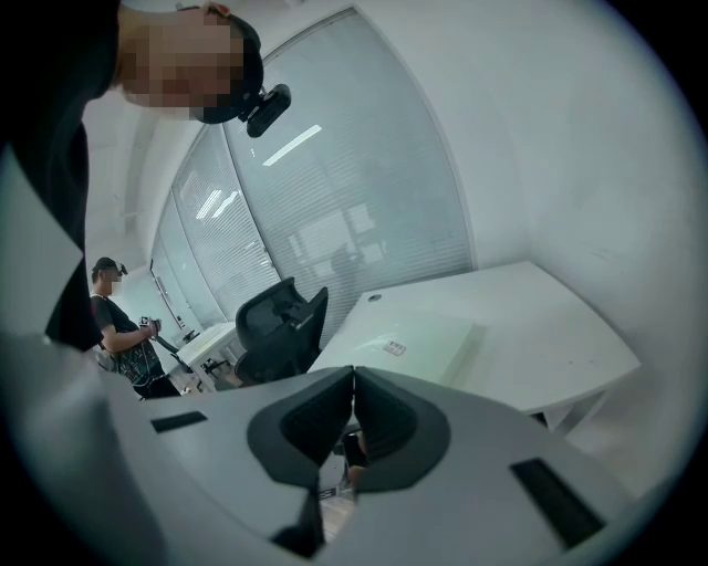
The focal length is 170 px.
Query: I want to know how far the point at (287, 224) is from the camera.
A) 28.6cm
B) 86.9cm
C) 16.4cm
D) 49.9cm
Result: B) 86.9cm
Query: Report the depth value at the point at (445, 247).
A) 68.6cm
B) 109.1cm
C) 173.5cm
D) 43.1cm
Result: A) 68.6cm
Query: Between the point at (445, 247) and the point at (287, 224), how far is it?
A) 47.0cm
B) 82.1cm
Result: B) 82.1cm
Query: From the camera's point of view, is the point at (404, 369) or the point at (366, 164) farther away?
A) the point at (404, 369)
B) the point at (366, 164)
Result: B) the point at (366, 164)
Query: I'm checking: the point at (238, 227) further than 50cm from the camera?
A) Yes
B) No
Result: A) Yes
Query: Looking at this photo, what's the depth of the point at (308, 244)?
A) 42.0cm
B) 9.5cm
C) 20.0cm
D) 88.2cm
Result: D) 88.2cm
